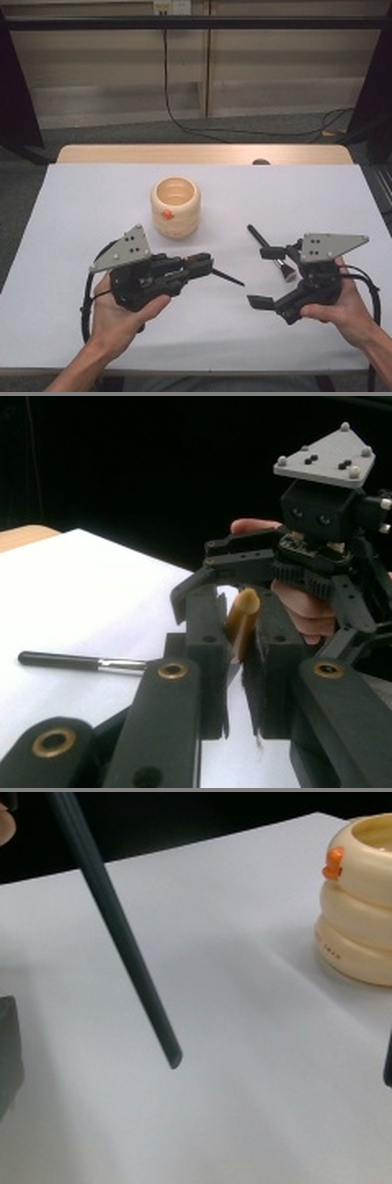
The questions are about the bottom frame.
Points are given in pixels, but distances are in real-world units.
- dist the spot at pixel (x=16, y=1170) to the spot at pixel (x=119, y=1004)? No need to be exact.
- 5 in.
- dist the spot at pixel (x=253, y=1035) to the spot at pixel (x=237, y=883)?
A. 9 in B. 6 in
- A
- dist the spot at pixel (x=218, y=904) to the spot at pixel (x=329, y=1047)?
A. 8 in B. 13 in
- A
